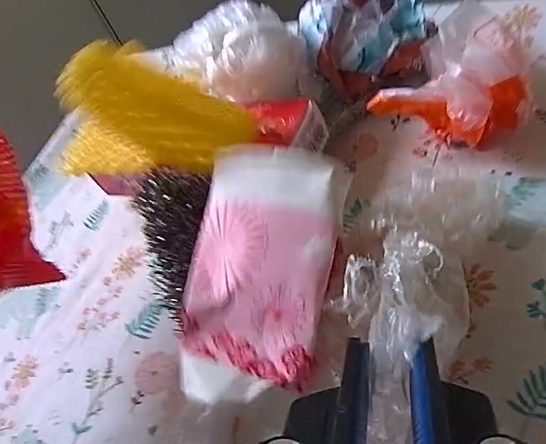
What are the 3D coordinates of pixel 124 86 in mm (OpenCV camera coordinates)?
(-58, -51, 190)

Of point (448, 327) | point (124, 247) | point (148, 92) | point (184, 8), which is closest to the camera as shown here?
point (448, 327)

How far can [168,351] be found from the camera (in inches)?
8.81

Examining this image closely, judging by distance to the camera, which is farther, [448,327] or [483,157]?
[483,157]

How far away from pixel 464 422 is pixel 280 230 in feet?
0.29

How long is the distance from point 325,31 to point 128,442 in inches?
8.25

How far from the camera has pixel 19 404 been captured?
0.24 metres

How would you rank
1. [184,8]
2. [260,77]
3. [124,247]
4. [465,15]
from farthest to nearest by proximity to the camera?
[184,8], [124,247], [260,77], [465,15]

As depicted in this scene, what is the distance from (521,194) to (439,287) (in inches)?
3.23

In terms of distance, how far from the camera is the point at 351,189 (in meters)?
0.24

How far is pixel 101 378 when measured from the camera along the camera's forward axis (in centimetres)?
23.1

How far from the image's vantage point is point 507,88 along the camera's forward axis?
0.19 meters

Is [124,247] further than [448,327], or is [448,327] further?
[124,247]

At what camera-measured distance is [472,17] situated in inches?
8.36

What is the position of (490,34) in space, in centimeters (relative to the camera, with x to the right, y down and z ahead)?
(9.3, -8.4, 20.5)

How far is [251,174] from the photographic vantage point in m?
0.17

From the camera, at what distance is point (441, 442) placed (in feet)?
0.26

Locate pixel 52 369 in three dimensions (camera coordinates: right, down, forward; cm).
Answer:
(-11.9, 7.5, 25.0)

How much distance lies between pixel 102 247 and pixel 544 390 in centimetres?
24.3

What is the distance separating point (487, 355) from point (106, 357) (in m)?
0.17

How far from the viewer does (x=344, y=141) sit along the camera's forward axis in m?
0.26

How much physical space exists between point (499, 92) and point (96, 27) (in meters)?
0.82

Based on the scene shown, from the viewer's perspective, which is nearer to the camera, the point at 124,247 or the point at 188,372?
the point at 188,372
